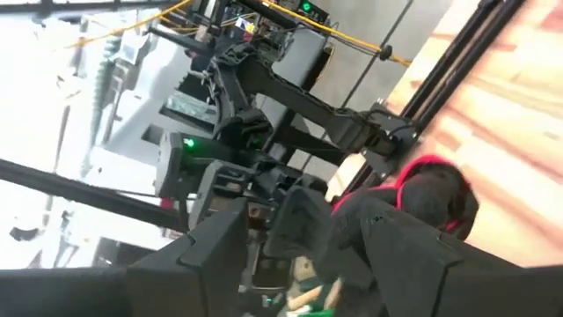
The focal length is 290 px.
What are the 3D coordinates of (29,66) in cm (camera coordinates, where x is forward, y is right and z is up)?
(307.3, -271.3, 102.5)

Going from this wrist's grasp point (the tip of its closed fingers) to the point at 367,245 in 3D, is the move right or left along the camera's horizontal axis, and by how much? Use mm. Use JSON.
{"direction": "right", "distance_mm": 21}

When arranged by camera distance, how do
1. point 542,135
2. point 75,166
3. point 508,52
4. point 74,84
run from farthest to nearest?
1. point 75,166
2. point 74,84
3. point 508,52
4. point 542,135

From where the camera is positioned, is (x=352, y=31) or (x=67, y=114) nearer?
(x=352, y=31)

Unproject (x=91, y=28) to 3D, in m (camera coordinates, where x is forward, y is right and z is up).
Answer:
(3.655, -2.420, 1.710)

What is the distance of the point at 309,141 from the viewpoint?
1.15m

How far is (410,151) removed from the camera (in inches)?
23.80

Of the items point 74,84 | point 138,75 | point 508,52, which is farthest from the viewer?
point 138,75

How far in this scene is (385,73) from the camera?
2317 mm

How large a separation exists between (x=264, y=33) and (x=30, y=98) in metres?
2.76

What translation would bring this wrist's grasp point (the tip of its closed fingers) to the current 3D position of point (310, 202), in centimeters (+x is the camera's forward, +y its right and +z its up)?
(9.8, 1.2, -1.2)

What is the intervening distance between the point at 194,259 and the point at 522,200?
0.48m

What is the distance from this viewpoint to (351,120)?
56.5 centimetres

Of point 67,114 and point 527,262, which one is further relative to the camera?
point 67,114

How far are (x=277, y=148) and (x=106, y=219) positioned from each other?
4927 millimetres

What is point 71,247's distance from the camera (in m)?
4.50

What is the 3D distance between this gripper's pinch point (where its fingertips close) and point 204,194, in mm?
118

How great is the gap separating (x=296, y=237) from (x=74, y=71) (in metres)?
4.54

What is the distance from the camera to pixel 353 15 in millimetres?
3336

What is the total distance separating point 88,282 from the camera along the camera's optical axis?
0.113 feet

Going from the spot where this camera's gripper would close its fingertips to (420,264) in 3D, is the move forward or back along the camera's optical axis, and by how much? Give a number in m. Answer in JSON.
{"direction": "back", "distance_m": 0.039}

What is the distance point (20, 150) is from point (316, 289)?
4189 millimetres

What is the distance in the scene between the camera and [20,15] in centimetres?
162.1

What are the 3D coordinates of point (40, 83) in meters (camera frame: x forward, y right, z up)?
(3.267, -2.765, 0.896)

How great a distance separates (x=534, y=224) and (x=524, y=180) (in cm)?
6.3

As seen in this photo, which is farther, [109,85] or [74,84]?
[109,85]

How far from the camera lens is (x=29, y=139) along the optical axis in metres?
3.39
